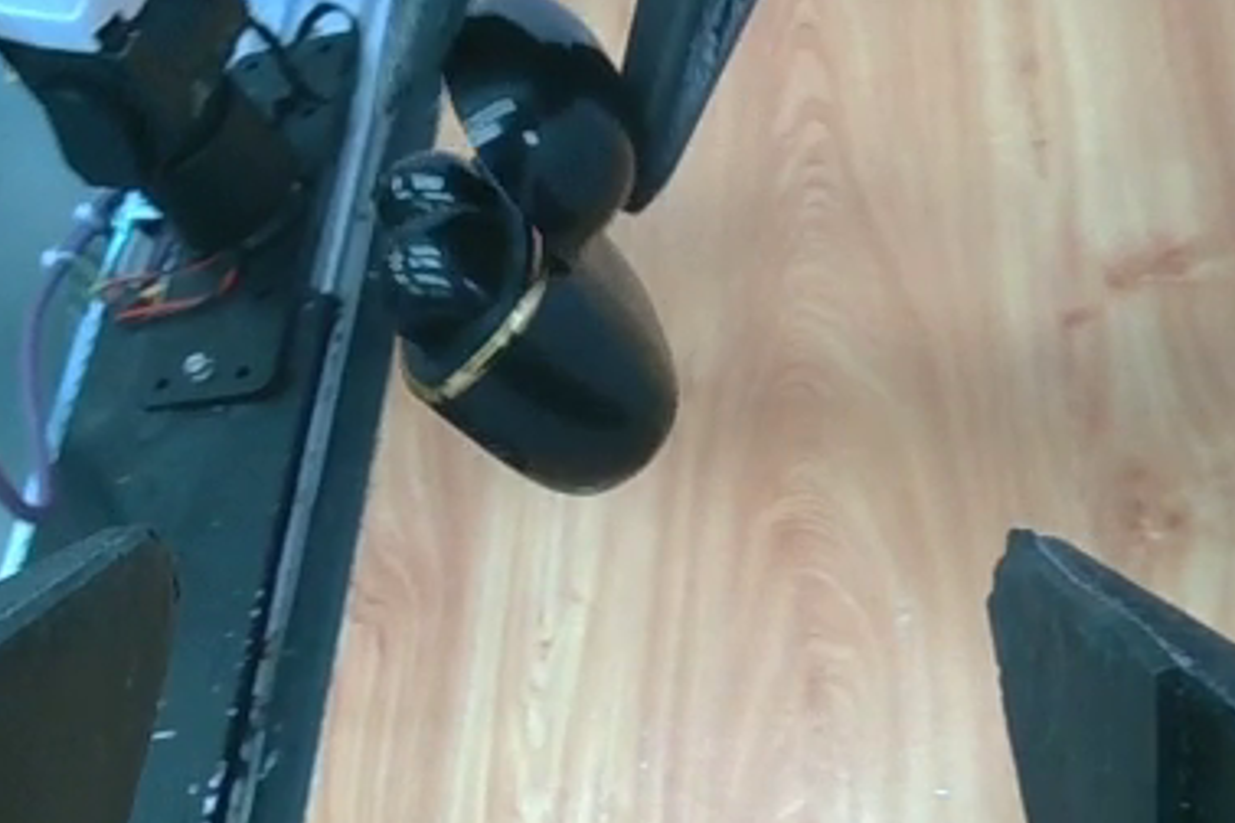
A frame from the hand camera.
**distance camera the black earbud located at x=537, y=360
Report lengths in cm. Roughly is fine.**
15cm.

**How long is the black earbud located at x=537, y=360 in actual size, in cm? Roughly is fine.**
5cm.

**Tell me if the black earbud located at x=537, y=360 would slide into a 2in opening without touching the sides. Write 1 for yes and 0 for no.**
1

